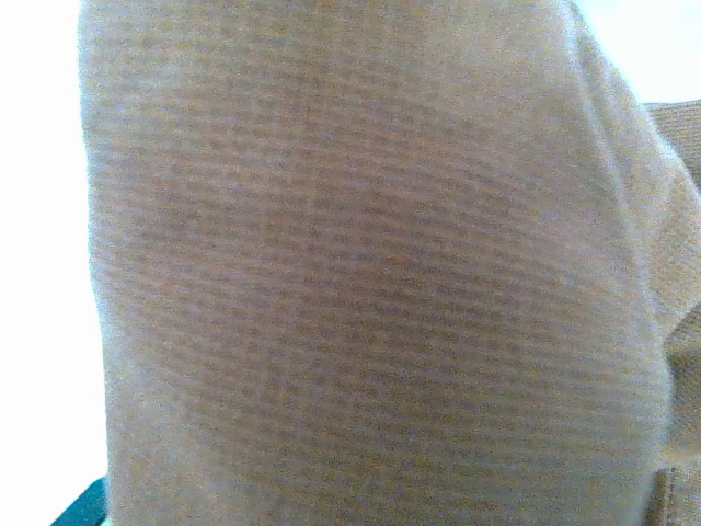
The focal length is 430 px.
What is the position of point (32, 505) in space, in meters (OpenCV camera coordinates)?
(-0.126, 0.096, 0.172)

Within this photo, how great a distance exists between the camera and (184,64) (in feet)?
0.165

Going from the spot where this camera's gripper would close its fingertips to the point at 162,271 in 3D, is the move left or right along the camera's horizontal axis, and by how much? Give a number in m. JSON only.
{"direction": "left", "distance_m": 0.023}

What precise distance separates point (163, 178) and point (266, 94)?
1.6 centimetres

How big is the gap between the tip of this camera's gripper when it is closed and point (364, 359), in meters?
0.049

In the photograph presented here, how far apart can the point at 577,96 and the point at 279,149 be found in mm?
43

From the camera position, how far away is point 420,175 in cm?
5.0

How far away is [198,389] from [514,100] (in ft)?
0.177

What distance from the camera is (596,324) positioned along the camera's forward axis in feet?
0.190

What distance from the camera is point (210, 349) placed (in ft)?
0.170

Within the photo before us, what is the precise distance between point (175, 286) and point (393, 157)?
0.101ft

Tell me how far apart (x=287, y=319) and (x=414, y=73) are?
3.2 cm

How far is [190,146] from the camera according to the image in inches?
2.00

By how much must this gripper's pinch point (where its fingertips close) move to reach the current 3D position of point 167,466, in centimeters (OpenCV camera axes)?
(-2.4, -0.8, -3.8)

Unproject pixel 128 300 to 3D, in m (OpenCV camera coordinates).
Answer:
(-0.028, 0.004, 0.055)

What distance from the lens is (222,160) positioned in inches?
1.99

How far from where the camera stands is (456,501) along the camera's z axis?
0.052 meters

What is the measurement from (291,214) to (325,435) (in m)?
0.026

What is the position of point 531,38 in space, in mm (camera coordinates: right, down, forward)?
(25, -31, 57)

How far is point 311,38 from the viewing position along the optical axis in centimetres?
4.9

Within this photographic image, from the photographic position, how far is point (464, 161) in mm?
52
